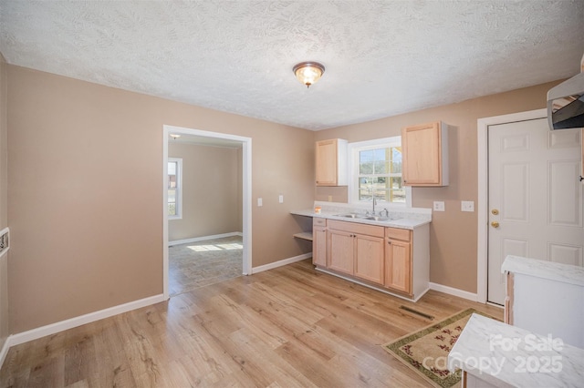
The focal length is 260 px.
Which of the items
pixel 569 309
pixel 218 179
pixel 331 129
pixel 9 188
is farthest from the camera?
pixel 218 179

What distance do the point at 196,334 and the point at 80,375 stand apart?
85 cm

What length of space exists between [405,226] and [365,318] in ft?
3.73

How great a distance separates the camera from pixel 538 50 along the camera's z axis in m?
2.02

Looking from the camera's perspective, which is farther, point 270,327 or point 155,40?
point 270,327

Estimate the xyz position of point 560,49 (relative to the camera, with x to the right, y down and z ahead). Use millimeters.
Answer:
(2065, -1111, 2006)

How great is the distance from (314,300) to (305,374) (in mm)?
1250

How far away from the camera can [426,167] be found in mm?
3219

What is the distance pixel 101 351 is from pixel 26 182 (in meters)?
1.63

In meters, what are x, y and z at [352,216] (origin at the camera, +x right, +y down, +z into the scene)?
(0.96, 0.36, 4.15)

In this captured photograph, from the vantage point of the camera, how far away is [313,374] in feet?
6.35

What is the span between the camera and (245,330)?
254cm

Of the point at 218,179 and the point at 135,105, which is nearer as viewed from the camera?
the point at 135,105

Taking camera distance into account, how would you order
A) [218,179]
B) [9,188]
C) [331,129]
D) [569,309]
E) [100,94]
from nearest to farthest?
[569,309], [9,188], [100,94], [331,129], [218,179]

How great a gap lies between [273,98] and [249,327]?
8.37 feet

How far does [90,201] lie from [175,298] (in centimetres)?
148

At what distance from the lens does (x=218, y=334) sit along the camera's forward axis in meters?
2.46

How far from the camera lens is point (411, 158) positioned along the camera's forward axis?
3.33 m

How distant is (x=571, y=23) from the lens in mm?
1678

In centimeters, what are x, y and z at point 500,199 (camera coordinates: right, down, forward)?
(238, 7, 297)

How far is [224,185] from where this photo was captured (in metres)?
7.11

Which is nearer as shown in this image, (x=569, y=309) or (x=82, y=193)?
(x=569, y=309)

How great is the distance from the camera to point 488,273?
3055mm
